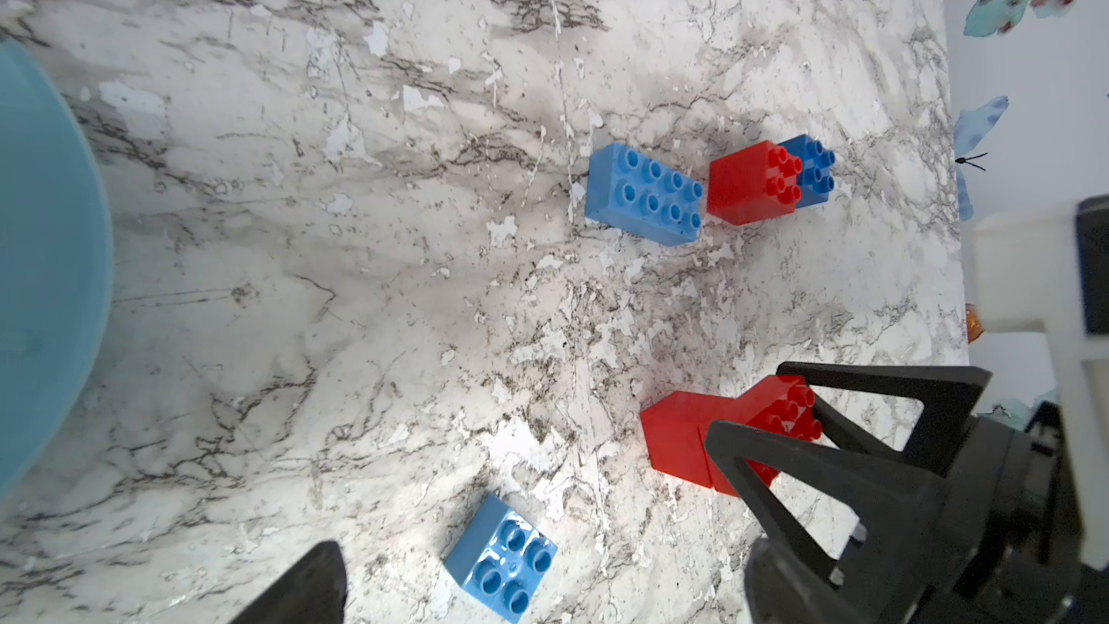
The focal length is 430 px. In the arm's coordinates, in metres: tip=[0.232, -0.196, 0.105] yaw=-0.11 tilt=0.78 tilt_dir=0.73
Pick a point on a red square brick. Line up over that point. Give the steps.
Red square brick: at (754, 183)
Where the gripper would land: (406, 464)
Gap right in the image ≈ 0.186 m
Gap up in the image ≈ 0.132 m
Image right, in the arm's axes = (cos(yaw), sin(yaw)) = (cos(-0.11), sin(-0.11)) = (0.994, -0.110)
Image up, in the arm's axes = (-sin(yaw), cos(yaw)) = (0.110, 0.994)
Move = gap right · image right + gap up · image up = 0.186 · (0.994, -0.110) + 0.132 · (0.110, 0.994) = (0.199, 0.111) m
Goal = tip + move = (0.232, -0.196) + (0.199, 0.111) = (0.431, -0.085) m
Distance to move = √(0.199² + 0.111²) = 0.228 m
Lined up already (within 0.02 m)? 0.228 ≥ 0.02, so no
